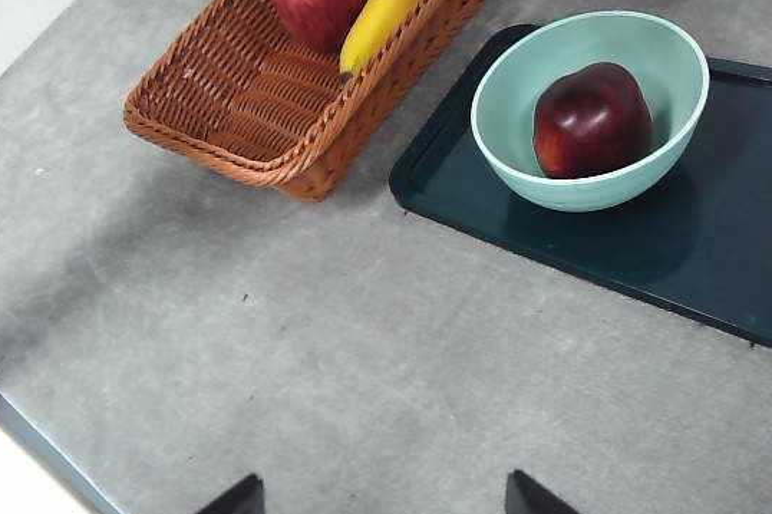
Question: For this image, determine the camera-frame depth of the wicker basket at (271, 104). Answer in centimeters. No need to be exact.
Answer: 51 cm

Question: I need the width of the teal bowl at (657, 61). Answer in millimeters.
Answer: 118 mm

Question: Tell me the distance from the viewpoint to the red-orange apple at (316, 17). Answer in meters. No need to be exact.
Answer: 0.48 m

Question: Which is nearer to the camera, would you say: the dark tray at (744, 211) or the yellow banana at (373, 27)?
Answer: the dark tray

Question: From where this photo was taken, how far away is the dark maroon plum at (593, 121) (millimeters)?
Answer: 339 mm

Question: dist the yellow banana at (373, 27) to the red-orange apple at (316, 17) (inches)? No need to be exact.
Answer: 2 in

